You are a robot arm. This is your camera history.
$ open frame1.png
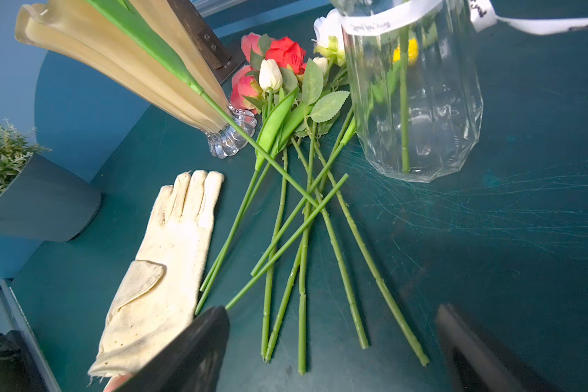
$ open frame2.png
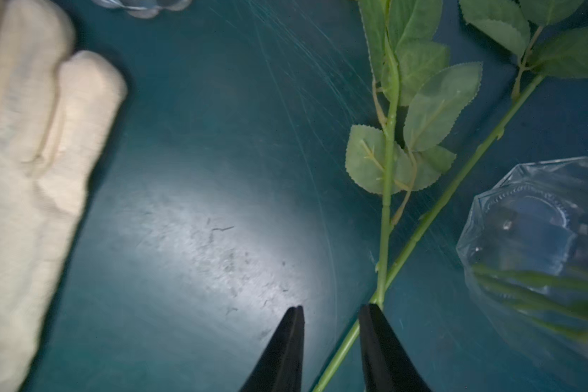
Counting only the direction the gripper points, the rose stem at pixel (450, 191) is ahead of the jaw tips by three inches.
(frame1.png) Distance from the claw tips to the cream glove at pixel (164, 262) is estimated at thirteen inches.
